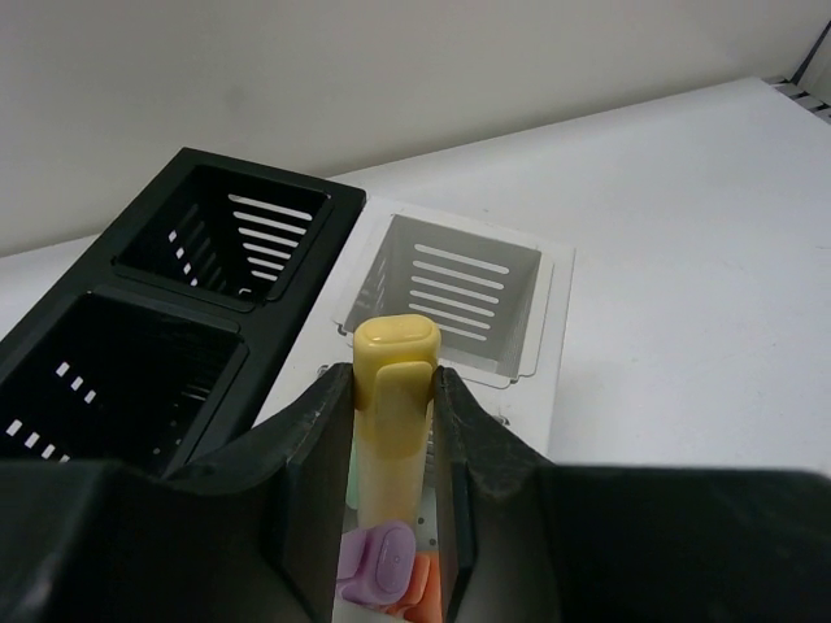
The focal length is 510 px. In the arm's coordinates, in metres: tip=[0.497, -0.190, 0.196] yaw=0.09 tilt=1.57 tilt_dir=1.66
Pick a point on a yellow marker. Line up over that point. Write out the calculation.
Yellow marker: pixel (394, 428)
Spot straight below the gripper: (391, 376)
Error right in the picture ≈ 0.002 m
Error up in the picture ≈ -0.015 m
Picture right, in the arm's axes = (cos(yaw), sin(yaw)) = (cos(0.09), sin(0.09)) = (0.996, 0.090)
Picture up, in the arm's axes = (-sin(yaw), cos(yaw)) = (-0.090, 0.996)
Move = error right * picture right + error up * picture up = 0.002 * (0.996, 0.090) + (-0.015) * (-0.090, 0.996) = (0.003, -0.015) m
New position = tip + move = (0.497, -0.190) + (0.003, -0.015) = (0.500, -0.205) m
Length of the move = sqrt(0.003^2 + (-0.015)^2) = 0.015 m
Lined up before the move (within 0.02 m)? 0.015 < 0.02, so yes
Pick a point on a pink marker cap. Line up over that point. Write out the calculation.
Pink marker cap: pixel (379, 561)
Spot straight below the gripper: (391, 376)
Error right in the picture ≈ -0.001 m
Error up in the picture ≈ -0.041 m
Picture right, in the arm's axes = (cos(yaw), sin(yaw)) = (cos(0.09), sin(0.09)) = (0.996, 0.090)
Picture up, in the arm's axes = (-sin(yaw), cos(yaw)) = (-0.090, 0.996)
Move = error right * picture right + error up * picture up = -0.001 * (0.996, 0.090) + (-0.041) * (-0.090, 0.996) = (0.003, -0.041) m
New position = tip + move = (0.497, -0.190) + (0.003, -0.041) = (0.500, -0.231) m
Length of the move = sqrt(0.003^2 + (-0.041)^2) = 0.041 m
Lined up before the move (within 0.02 m)? 0.041 >= 0.02, so no
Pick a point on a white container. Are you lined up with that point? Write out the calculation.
White container: pixel (533, 312)
Spot straight below the gripper: (391, 376)
Error right in the picture ≈ 0.062 m
Error up in the picture ≈ 0.060 m
Picture right, in the arm's axes = (cos(yaw), sin(yaw)) = (cos(0.09), sin(0.09)) = (0.996, 0.090)
Picture up, in the arm's axes = (-sin(yaw), cos(yaw)) = (-0.090, 0.996)
Move = error right * picture right + error up * picture up = 0.062 * (0.996, 0.090) + 0.060 * (-0.090, 0.996) = (0.056, 0.065) m
New position = tip + move = (0.497, -0.190) + (0.056, 0.065) = (0.553, -0.125) m
Length of the move = sqrt(0.056^2 + 0.065^2) = 0.086 m
Lined up (within 0.02 m)? 0.086 >= 0.02, so no
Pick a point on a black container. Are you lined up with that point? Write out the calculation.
Black container: pixel (156, 325)
Spot straight below the gripper: (391, 376)
Error right in the picture ≈ -0.101 m
Error up in the picture ≈ 0.053 m
Picture right, in the arm's axes = (cos(yaw), sin(yaw)) = (cos(0.09), sin(0.09)) = (0.996, 0.090)
Picture up, in the arm's axes = (-sin(yaw), cos(yaw)) = (-0.090, 0.996)
Move = error right * picture right + error up * picture up = -0.101 * (0.996, 0.090) + 0.053 * (-0.090, 0.996) = (-0.105, 0.044) m
New position = tip + move = (0.497, -0.190) + (-0.105, 0.044) = (0.392, -0.146) m
Length of the move = sqrt((-0.105)^2 + 0.044^2) = 0.114 m
Lined up (within 0.02 m)? 0.114 >= 0.02, so no
